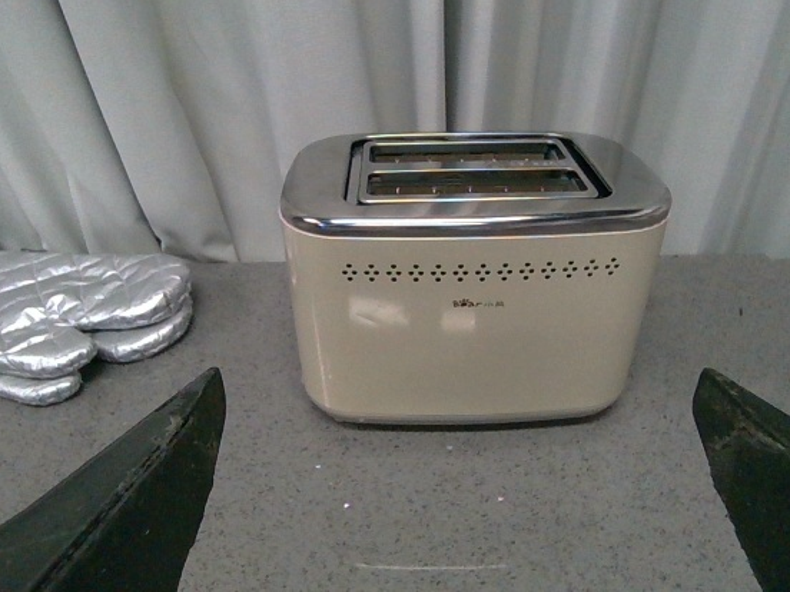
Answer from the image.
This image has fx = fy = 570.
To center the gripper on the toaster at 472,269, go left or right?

Right.

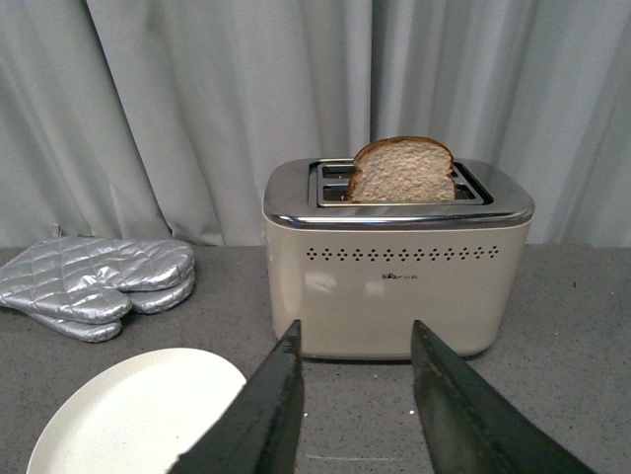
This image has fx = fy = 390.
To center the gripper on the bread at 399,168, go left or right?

Right.

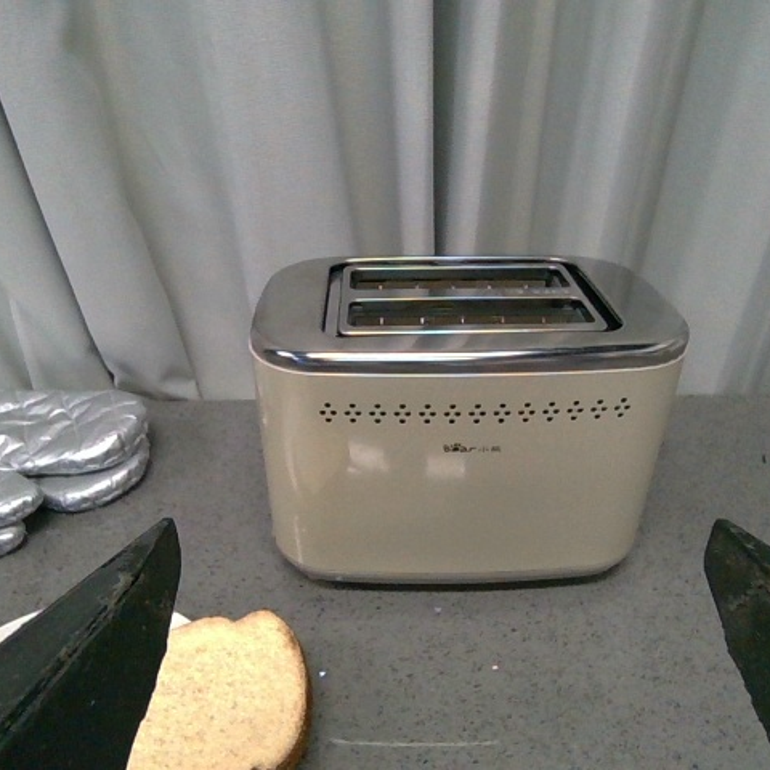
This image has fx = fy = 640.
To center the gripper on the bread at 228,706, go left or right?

Left.

